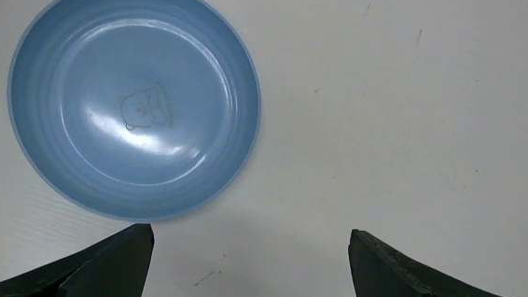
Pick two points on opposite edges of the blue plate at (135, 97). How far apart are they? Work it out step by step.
Physical span ≈ 19.8 cm
Opposite edges: (8, 100), (259, 100)
Span in the image = 259 - 8 = 251 px
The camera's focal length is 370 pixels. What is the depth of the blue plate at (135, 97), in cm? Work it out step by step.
Distance from the camera = focal length × physical span / span in the image = 370 × 19.8 / 251 = 29.2 cm
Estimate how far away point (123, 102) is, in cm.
31.3
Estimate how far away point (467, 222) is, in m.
0.401
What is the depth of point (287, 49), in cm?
35.0
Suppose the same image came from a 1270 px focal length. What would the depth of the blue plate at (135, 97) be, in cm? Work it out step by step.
Distance from the camera = focal length × physical span / span in the image = 1270 × 19.8 / 251 = 100.2 cm
